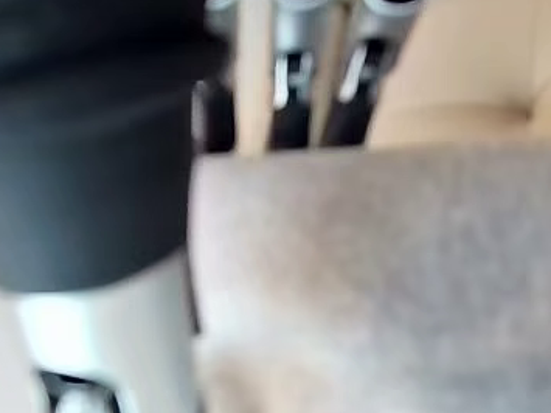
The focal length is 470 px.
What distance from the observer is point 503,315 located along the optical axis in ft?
0.308

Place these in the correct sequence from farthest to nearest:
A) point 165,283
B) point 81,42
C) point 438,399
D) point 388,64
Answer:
point 388,64 → point 438,399 → point 165,283 → point 81,42

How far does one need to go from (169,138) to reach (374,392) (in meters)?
0.066

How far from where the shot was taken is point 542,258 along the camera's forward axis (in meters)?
0.091

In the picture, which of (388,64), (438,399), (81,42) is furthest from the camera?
(388,64)

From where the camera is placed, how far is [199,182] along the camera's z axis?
0.384 ft

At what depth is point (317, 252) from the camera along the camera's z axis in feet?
0.355

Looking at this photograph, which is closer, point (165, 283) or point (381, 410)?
point (165, 283)

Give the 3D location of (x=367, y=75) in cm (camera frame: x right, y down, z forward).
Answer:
(2.5, -3.6, 13.1)

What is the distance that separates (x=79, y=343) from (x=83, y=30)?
4.5 centimetres

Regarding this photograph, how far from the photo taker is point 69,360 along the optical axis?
0.224ft

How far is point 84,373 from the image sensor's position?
70 mm

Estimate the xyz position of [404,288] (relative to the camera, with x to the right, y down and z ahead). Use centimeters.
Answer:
(2.6, 1.7, 10.1)

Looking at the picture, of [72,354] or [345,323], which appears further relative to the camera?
[345,323]

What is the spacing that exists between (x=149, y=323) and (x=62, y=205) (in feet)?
0.080

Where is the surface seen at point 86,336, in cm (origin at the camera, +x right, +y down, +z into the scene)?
(-2.8, 1.9, 6.7)

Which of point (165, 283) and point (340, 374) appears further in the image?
point (340, 374)

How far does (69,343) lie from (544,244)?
3.27 inches

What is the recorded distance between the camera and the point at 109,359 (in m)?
0.070

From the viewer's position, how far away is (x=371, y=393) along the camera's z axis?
97 millimetres

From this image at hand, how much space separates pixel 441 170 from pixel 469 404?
0.047 meters

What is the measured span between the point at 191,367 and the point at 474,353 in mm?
53

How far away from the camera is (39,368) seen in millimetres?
70
